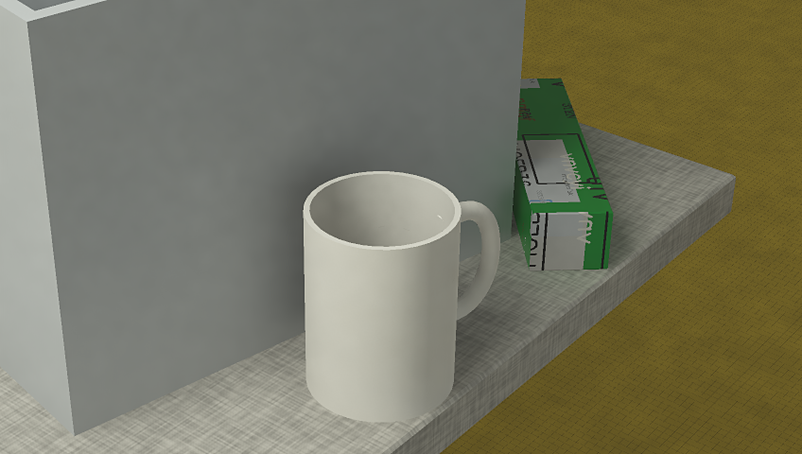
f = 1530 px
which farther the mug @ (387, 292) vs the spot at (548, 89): the spot at (548, 89)
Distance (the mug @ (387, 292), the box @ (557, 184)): 208 millimetres
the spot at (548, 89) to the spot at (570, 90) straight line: 1700 millimetres
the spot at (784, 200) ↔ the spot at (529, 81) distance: 1439 millimetres
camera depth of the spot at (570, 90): 2697 millimetres
